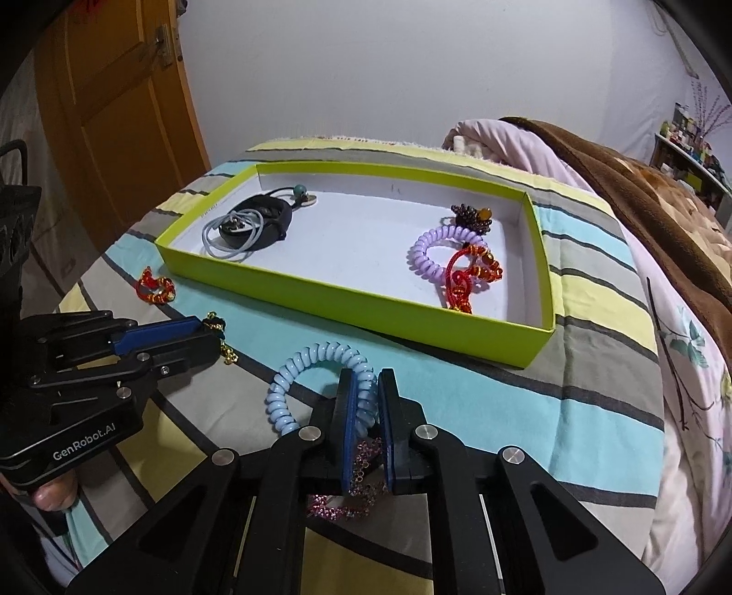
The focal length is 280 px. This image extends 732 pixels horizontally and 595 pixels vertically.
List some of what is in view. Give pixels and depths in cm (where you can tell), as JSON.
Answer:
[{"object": "green tray", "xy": [366, 304], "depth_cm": 13.5}, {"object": "pink beaded chain", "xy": [362, 462]}, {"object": "striped bed cover", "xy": [572, 412], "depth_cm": 10.9}, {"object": "blue coil bracelet", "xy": [316, 389]}]

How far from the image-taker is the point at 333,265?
0.190 meters

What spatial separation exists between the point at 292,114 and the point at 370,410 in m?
1.283

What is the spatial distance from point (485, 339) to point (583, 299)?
103 mm

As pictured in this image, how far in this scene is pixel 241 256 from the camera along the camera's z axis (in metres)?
0.204

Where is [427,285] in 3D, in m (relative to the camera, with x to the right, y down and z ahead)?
(0.040, -0.014, 0.172)

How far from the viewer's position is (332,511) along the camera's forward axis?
96 millimetres

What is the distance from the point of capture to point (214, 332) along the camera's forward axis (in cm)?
14.8

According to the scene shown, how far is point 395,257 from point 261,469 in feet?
0.517

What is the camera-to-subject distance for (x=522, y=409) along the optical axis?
11.8 cm

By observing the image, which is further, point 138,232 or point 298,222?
point 138,232

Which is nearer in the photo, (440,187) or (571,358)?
(571,358)

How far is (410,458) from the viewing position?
70mm

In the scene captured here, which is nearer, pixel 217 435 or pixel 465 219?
pixel 217 435

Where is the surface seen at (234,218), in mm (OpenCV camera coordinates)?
(-107, -73, 207)

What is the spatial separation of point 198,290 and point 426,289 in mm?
164

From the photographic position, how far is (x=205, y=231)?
198 mm

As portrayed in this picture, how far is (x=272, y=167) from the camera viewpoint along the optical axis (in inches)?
10.43
